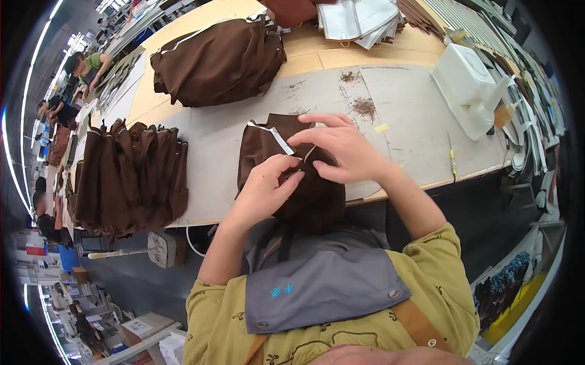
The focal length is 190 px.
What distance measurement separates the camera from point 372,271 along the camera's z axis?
0.743 ft

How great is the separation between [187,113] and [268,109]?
28.0cm

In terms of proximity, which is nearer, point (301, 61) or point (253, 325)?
point (253, 325)

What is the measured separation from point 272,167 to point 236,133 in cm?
24.7

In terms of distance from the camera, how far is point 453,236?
0.745 ft

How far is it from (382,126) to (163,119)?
0.687 meters

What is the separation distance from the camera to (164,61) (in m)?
0.359

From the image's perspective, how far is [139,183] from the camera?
303 millimetres

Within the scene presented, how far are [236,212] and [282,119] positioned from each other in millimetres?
273

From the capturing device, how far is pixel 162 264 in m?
1.027

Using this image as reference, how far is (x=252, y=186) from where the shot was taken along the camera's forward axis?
27.1cm

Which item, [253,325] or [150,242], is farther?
[150,242]

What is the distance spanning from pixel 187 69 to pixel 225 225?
0.392m

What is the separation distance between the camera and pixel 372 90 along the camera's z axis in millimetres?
424

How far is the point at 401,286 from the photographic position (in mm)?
188

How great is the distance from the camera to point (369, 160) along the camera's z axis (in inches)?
9.98

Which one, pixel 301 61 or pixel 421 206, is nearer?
pixel 421 206

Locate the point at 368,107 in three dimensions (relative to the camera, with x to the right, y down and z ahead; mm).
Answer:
(208, -180, 419)

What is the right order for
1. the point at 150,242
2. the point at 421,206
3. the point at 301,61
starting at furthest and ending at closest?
the point at 150,242, the point at 301,61, the point at 421,206

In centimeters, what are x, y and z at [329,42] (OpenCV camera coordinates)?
(13.5, -42.6, 46.2)

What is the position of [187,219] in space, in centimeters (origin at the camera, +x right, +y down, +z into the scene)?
(-26.3, 10.9, 44.7)

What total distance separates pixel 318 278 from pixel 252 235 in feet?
1.102

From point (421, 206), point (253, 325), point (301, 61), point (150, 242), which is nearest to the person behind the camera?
point (253, 325)
